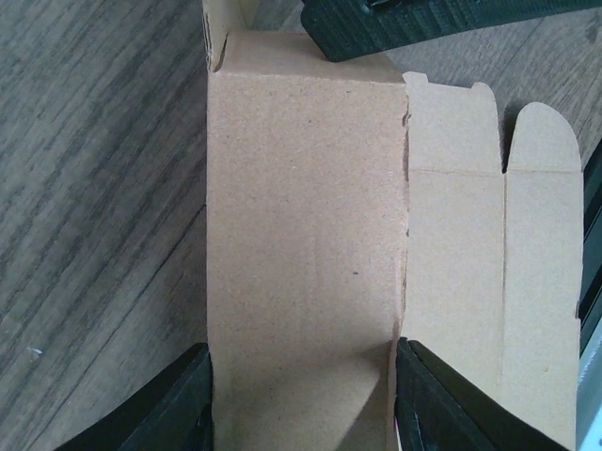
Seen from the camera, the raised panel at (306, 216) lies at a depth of 0.09m.
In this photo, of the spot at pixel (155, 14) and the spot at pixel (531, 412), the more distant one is the spot at pixel (531, 412).
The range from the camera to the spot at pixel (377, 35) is 0.09m.
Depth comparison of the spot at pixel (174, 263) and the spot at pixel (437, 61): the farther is the spot at pixel (437, 61).
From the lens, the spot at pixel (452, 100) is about 0.20m away.
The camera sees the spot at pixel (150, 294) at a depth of 0.17m.
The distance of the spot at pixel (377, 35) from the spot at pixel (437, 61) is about 0.14m.
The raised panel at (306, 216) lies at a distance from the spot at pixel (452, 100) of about 0.16m.
